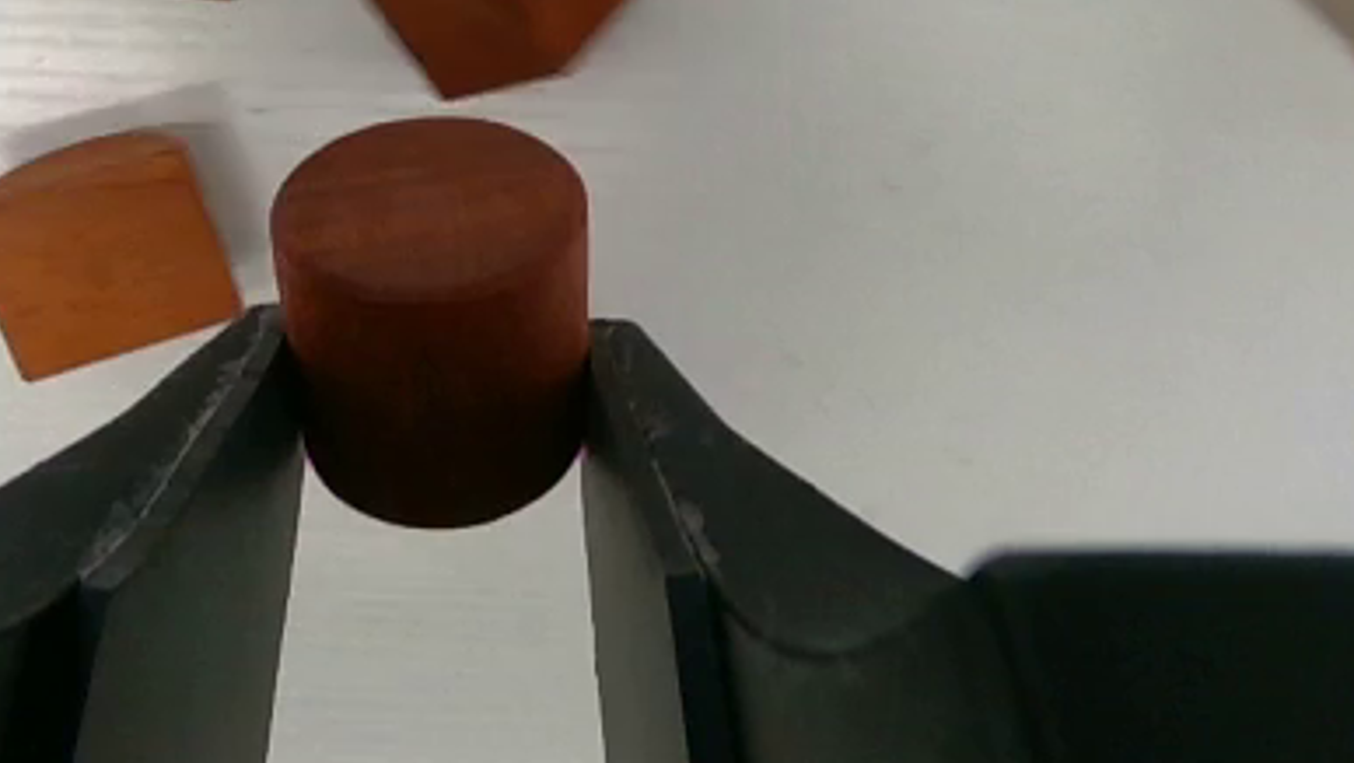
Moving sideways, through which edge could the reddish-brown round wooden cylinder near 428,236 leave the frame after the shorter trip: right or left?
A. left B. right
A. left
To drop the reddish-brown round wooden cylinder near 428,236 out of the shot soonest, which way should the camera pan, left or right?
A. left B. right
B. right
